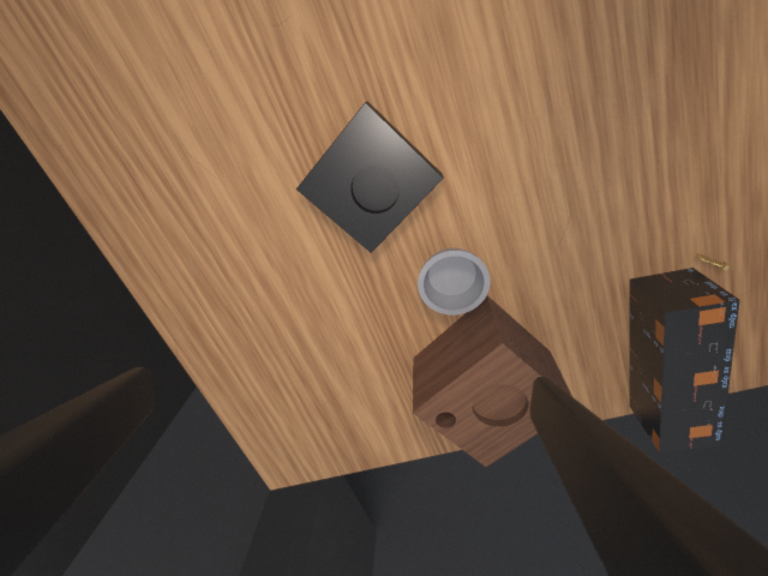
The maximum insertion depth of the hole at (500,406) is 7 mm.
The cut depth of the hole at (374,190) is 8 mm.
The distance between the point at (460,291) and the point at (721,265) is 197 mm.
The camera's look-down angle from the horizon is 63 degrees.
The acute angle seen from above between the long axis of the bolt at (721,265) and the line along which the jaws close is 20 degrees.
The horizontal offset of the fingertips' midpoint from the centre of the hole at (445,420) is 172 mm.
